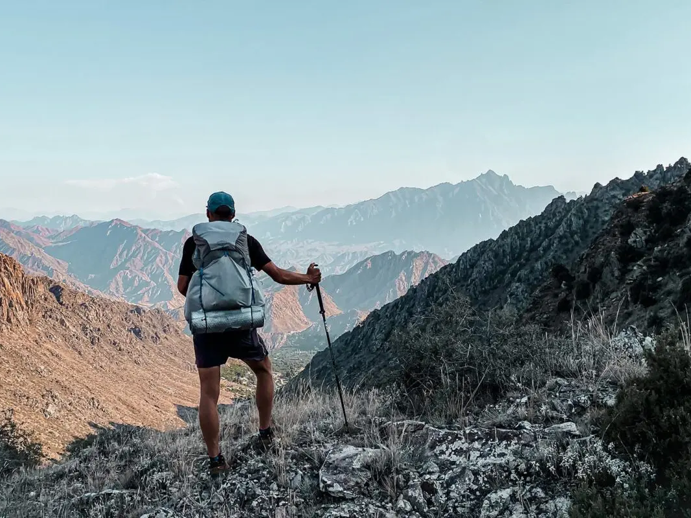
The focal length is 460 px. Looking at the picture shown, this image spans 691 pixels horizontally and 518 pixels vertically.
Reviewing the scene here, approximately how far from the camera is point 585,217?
7230 cm

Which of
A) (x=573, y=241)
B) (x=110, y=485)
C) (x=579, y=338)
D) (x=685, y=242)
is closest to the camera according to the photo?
(x=110, y=485)

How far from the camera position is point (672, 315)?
949 inches

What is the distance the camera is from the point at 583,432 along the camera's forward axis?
3908mm

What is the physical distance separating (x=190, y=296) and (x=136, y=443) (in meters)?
3.37

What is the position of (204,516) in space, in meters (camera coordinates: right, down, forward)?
(-1.14, 2.07, 3.64)

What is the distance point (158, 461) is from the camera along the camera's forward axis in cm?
491

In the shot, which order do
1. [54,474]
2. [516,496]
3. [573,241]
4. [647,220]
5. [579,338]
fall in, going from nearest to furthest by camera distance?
[516,496], [54,474], [579,338], [647,220], [573,241]

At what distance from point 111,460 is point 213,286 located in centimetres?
301

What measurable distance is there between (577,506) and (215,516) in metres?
2.59

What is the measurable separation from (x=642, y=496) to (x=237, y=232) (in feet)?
12.2

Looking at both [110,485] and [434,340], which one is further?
[434,340]

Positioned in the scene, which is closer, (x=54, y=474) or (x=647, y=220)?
(x=54, y=474)

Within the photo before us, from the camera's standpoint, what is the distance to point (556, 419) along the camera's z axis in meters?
4.43

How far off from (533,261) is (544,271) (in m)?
6.35

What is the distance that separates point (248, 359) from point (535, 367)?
352cm

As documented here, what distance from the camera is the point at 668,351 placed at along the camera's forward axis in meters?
4.00

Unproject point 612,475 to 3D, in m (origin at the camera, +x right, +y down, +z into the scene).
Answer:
(1.84, 1.50, 3.27)

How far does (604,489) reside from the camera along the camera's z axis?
10.1 ft

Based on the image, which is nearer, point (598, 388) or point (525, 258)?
point (598, 388)

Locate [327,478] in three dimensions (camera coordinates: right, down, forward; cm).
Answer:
(-16, 185, 387)

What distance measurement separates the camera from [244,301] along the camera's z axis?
430 cm

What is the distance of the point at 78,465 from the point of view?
5.71 meters
